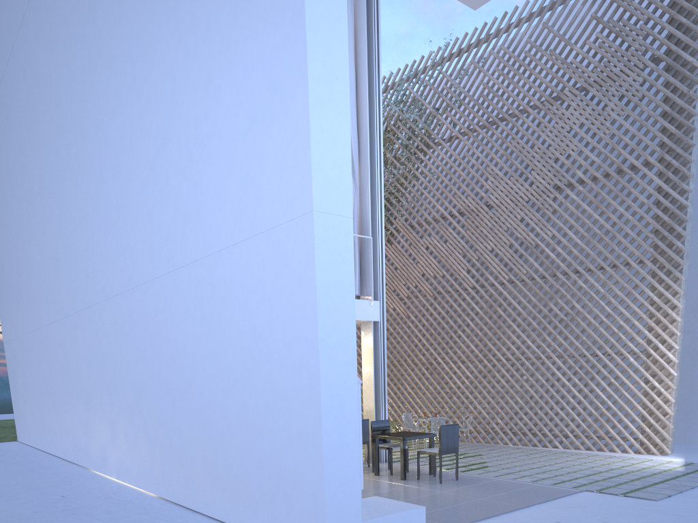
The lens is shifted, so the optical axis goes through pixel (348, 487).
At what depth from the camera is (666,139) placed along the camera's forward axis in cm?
457

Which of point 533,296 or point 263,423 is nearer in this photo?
point 263,423

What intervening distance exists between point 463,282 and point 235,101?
13.5 feet

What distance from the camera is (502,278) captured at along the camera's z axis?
5.77m

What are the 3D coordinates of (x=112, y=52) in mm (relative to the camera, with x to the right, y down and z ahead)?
(-1424, -2612, 3371)

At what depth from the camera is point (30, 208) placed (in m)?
5.55

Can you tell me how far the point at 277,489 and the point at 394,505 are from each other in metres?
0.61

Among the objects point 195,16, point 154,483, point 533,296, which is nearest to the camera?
point 195,16

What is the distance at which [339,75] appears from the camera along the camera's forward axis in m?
2.09

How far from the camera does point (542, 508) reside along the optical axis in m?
3.22

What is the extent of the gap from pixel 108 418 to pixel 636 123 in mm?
5878

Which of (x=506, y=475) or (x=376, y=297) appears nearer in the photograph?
(x=506, y=475)

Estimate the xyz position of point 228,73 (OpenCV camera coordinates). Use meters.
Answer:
(-0.52, -1.78, 2.41)

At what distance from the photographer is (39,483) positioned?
4594 millimetres

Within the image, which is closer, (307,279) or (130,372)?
(307,279)

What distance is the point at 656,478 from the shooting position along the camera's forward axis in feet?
12.9

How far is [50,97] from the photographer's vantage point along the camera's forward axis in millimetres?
4491

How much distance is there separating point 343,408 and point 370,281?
278 cm

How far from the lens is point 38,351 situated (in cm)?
621

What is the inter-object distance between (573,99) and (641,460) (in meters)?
3.30

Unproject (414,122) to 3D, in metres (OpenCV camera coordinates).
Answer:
(0.74, -4.12, 6.33)

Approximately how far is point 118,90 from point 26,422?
204 inches

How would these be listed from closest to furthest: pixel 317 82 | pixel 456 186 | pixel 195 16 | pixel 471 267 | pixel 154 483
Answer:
pixel 317 82, pixel 195 16, pixel 154 483, pixel 471 267, pixel 456 186
